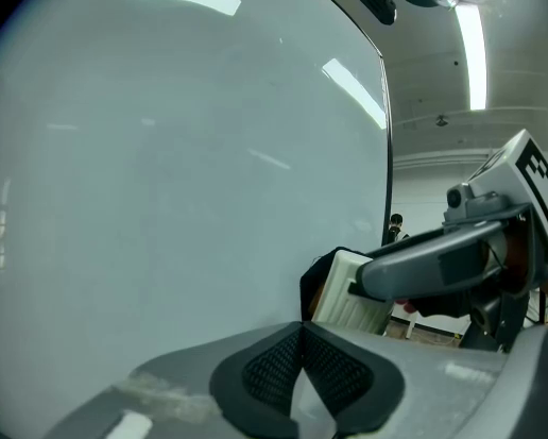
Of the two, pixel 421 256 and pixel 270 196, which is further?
pixel 270 196

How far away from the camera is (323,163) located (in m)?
0.18

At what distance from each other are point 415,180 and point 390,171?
2976mm

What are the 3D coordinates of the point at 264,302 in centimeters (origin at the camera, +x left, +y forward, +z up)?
(1.0, 14.2, -7.9)

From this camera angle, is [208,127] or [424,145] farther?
[424,145]

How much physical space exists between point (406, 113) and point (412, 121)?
6.97 inches

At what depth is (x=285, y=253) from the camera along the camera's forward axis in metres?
0.15

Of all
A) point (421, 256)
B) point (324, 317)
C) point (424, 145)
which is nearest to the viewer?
point (421, 256)

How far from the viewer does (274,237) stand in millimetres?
150

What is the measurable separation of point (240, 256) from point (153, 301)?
0.08m

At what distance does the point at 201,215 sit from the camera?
0.12 meters

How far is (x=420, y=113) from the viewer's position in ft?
5.72

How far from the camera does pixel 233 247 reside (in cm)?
13.0

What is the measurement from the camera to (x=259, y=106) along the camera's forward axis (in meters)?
0.14

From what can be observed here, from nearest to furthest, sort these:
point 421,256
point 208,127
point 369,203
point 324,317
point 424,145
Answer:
point 421,256, point 324,317, point 208,127, point 369,203, point 424,145

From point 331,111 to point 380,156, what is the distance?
144 mm

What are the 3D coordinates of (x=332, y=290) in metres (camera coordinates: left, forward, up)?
(-0.037, 0.090, -0.045)

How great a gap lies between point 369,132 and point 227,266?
1.004 ft

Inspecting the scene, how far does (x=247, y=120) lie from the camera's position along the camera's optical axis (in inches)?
5.34

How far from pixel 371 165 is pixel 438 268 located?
236 mm

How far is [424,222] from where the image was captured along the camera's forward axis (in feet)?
6.34

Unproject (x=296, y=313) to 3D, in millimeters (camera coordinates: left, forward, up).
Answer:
(-24, 160, -105)

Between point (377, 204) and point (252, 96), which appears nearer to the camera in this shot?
point (252, 96)
